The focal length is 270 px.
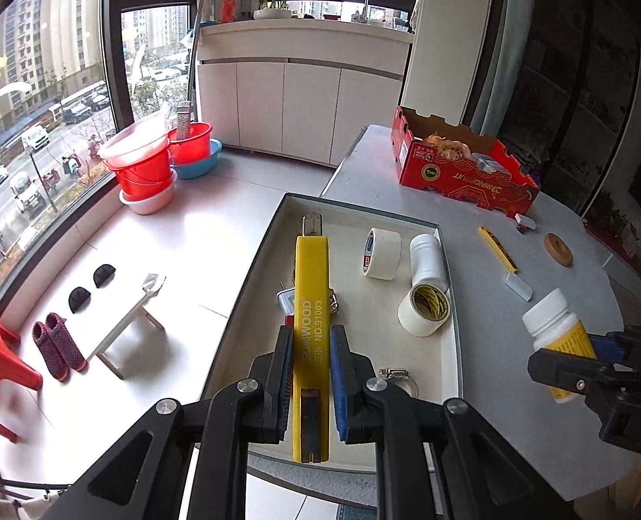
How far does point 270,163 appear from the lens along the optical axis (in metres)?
1.492

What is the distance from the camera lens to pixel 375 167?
0.483 meters

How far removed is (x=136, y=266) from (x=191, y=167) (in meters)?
0.648

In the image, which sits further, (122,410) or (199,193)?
(199,193)

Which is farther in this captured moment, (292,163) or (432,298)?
(292,163)

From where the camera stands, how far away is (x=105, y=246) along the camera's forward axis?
96.2cm

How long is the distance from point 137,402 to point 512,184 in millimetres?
1090

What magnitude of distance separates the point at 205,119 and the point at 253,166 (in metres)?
0.481

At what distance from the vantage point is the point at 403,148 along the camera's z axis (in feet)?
1.449

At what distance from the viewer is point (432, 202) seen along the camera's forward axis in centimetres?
43.2

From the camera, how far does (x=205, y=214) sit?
3.783 feet

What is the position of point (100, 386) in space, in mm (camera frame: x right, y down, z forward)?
(-713, 410, 572)

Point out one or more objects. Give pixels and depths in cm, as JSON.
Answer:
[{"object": "grey tray", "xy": [449, 317], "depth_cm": 24.4}, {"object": "stool", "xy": [125, 321], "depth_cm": 58.4}, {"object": "yellow utility knife", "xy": [311, 317], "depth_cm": 11.9}]

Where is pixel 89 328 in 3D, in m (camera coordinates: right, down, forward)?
(-0.647, 0.188, 0.525)

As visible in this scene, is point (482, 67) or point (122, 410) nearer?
point (122, 410)

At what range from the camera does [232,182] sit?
4.390 ft

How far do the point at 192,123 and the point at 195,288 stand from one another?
1068 millimetres

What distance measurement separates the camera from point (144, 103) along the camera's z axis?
1077mm
